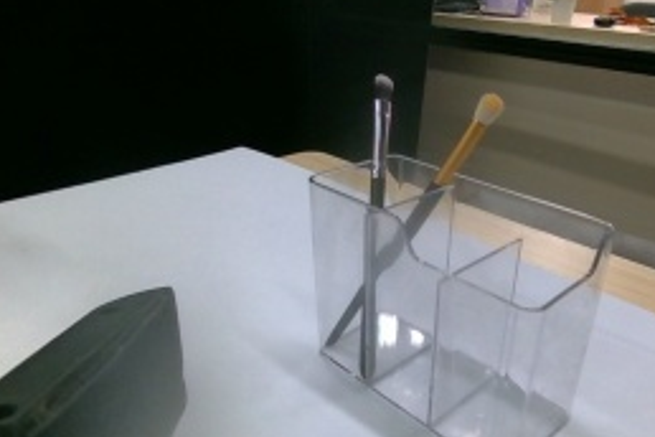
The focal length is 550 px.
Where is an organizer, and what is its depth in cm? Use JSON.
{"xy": [493, 329], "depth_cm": 20.3}
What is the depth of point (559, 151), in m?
1.518
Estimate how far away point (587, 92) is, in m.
1.407
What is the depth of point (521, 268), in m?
0.255
